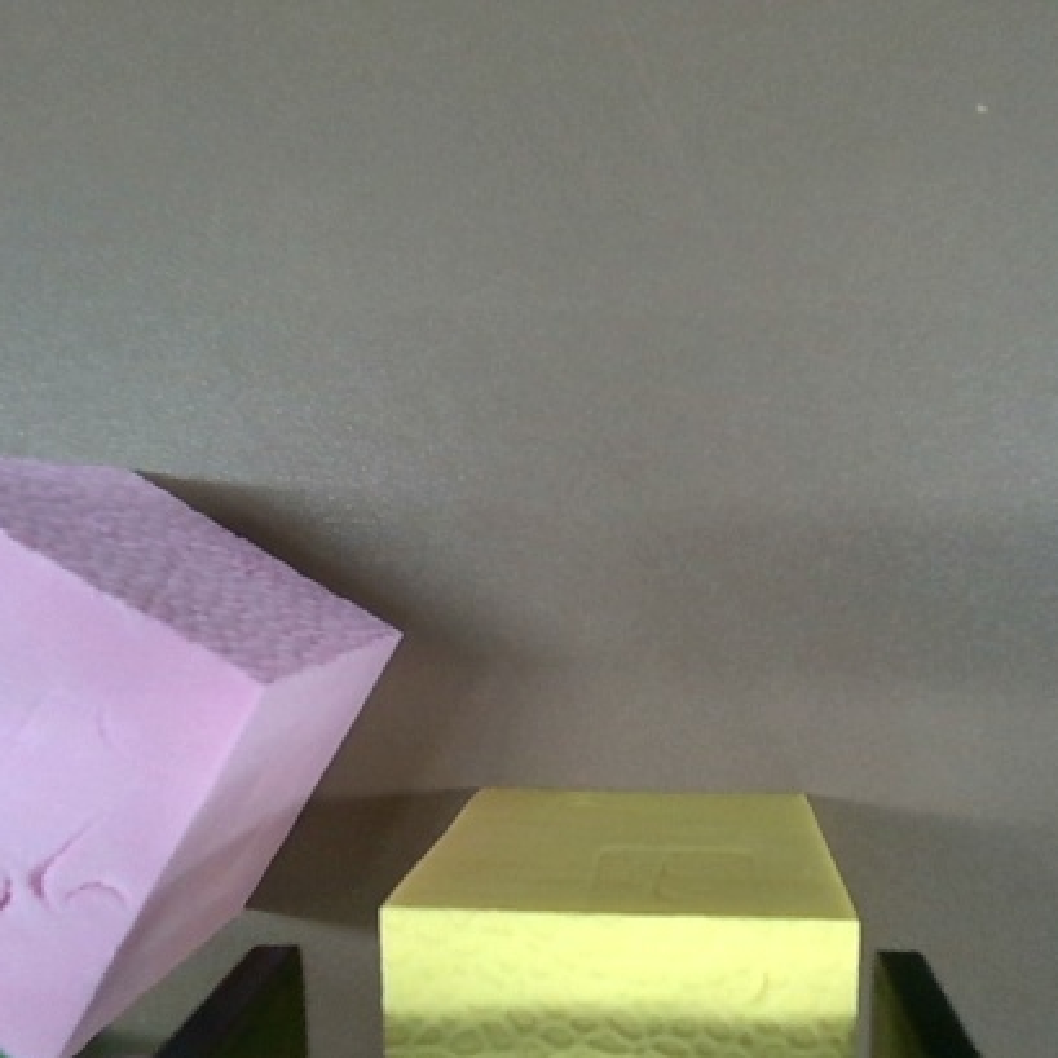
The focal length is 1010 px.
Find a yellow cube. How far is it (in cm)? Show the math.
Location: (622, 971)
Endpoints: (386, 1015), (854, 1015)
Size in pixels = 854 − 386 = 468 px
True size ≈ 5.9 cm
Depth = focal length × true size ÷ size in pixels = 1010 × 5.9 ÷ 468 = 12.7 cm
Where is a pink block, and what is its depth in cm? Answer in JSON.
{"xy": [86, 704], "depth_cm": 12.7}
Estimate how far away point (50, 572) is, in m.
0.126
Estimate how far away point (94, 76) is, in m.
0.176
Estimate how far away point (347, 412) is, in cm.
18.1
